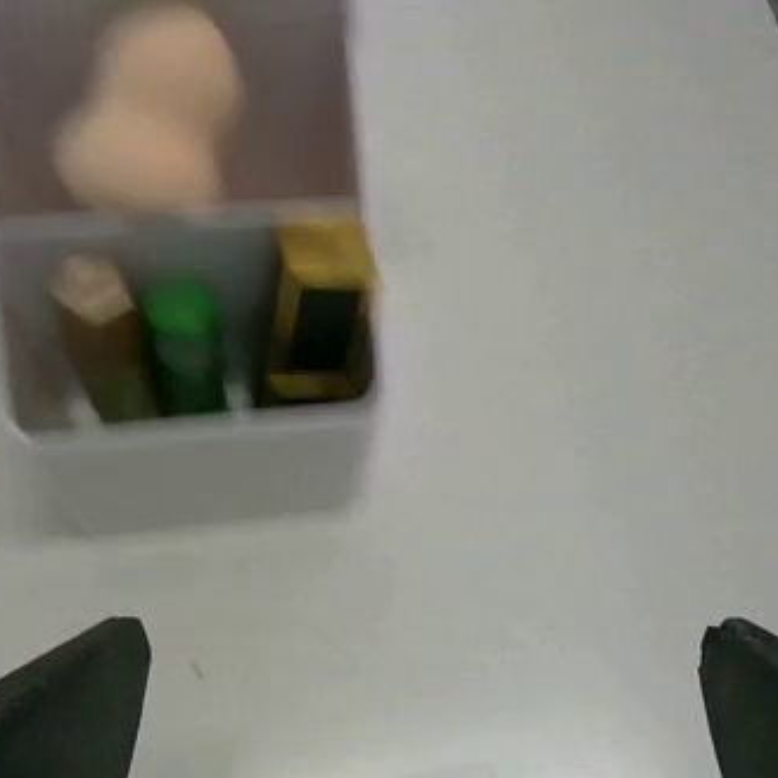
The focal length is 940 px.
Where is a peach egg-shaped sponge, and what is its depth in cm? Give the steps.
Location: (167, 60)
Opposite edges: (105, 34), (242, 88)
Span in the image = sqrt((242 - 105)**2 + (88 - 34)**2) = 147 px
Physical span ~ 3.4 cm
Distance = focal length * physical span / span in the image = 940 * 3.4 / 147 = 21.7 cm
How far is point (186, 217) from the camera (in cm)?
22.5
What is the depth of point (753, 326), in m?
0.35
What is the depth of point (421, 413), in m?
0.32
